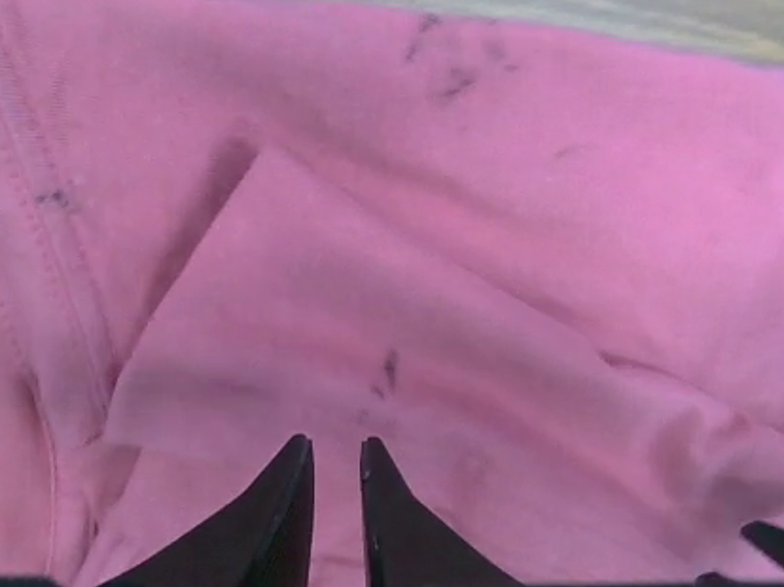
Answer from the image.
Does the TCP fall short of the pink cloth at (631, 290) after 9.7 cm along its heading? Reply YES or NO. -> NO.
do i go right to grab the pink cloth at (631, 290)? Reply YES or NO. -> YES.
